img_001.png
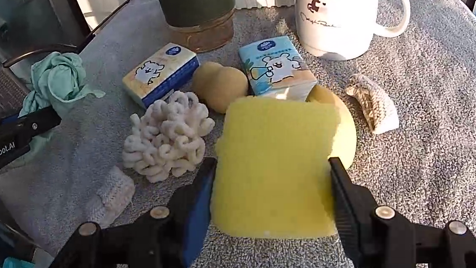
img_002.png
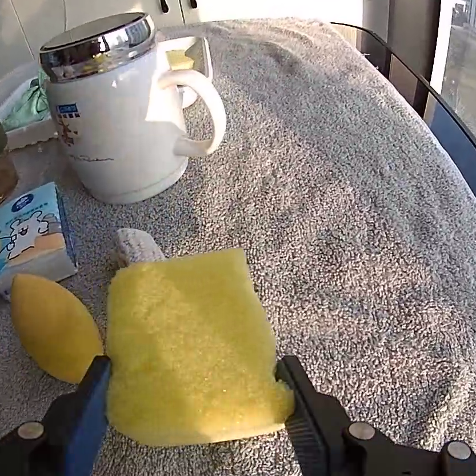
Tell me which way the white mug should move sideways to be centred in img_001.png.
left
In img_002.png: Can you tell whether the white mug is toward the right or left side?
left
